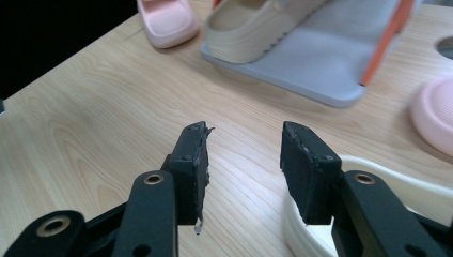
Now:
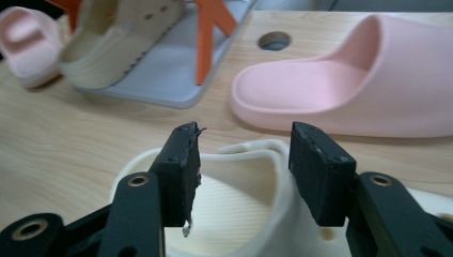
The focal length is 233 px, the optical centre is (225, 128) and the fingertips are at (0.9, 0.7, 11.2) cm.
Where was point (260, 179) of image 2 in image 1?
out of view
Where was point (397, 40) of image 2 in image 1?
out of view
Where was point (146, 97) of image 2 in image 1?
[292, 85]
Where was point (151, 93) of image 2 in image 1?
[298, 81]
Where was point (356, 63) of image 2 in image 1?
out of view
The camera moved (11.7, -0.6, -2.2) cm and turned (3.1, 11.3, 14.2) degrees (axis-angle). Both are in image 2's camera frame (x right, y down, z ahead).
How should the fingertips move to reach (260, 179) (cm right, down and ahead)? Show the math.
In image 1: out of view, so can't triangulate
Depth ≈ 17.6 cm
Right of the camera = (x − centre x) × depth ÷ focal length = (260 − 225) × 17.6 ÷ 233 = 2.6 cm
Down from the camera = (y − centre y) × depth ÷ focal length = (179 − 128) × 17.6 ÷ 233 = 3.9 cm
From the fingertips = (right, down, depth) − fingertips = (2.6, 3.9, 17.6) − (0.9, 0.7, 11.2) = (1.7, 3.2, 6.4) cm
If I closed now, would that point be between the fingertips? no
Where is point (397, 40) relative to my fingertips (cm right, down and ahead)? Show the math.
In image 1: out of view, so can't triangulate
Depth ≈ 18.5 cm
Right of the camera ≈ 13.8 cm
Down from the camera ≈ -7.1 cm
From the fingertips = (right, down, depth) − fingertips = (13.8, -7.1, 18.5) − (0.9, 0.7, 11.2) = (12.9, -7.8, 7.3) cm
If I closed now, would that point be between the fingertips? no
